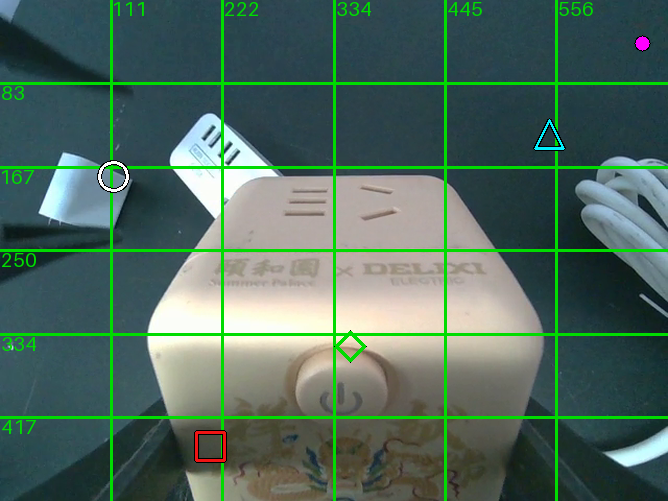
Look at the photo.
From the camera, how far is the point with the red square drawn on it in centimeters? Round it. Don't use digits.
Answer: seven centimetres
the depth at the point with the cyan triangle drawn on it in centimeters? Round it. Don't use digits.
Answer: twenty-two centimetres
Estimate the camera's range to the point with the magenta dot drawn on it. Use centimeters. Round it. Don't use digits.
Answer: twenty-two centimetres
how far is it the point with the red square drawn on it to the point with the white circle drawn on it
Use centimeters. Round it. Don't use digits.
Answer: thirty-two centimetres
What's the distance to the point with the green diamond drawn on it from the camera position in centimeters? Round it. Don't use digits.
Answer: five centimetres
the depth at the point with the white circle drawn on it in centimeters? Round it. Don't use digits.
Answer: thirty-three centimetres
